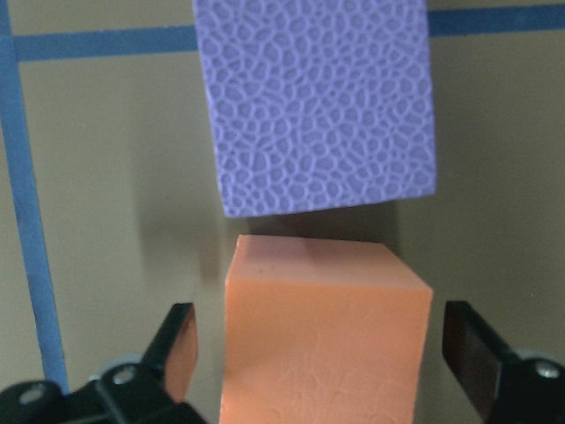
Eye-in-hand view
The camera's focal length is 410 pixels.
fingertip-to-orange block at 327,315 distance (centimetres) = 3.9
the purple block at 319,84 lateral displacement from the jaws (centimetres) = left 0.3
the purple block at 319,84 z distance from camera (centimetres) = 10.7
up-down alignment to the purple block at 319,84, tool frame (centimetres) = up 8.1
